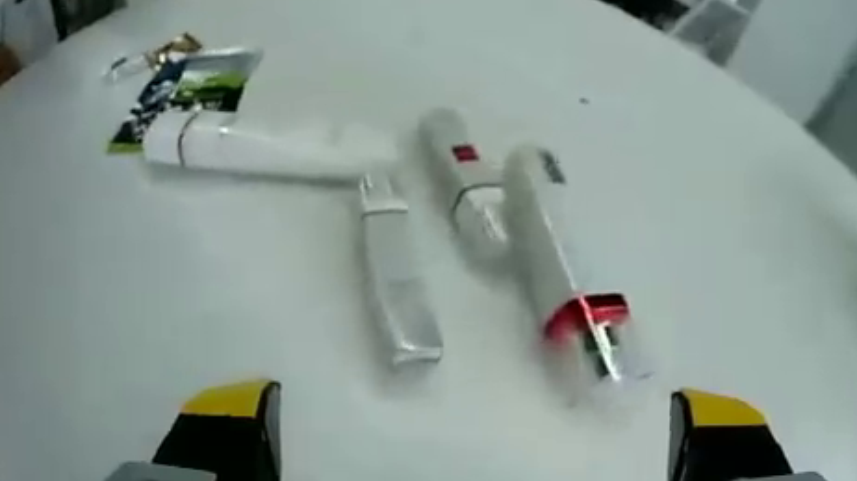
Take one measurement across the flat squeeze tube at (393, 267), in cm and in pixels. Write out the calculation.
Actual size ≈ 2.5 cm
Endpoints: (366, 274), (417, 261)
Apparent size = √((417 − 366)² + (274 − 261)²) = 53 px
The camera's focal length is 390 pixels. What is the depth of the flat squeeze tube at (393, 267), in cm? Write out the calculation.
Distance from the camera = focal length × actual size / apparent size = 390 × 2.5 / 53 = 18.4 cm
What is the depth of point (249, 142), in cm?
22.9
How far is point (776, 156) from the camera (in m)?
0.482
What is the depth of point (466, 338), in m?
0.197
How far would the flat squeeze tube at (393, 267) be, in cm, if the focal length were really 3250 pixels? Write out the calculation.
Distance from the camera = focal length × actual size / apparent size = 3250 × 2.5 / 53 = 153.3 cm
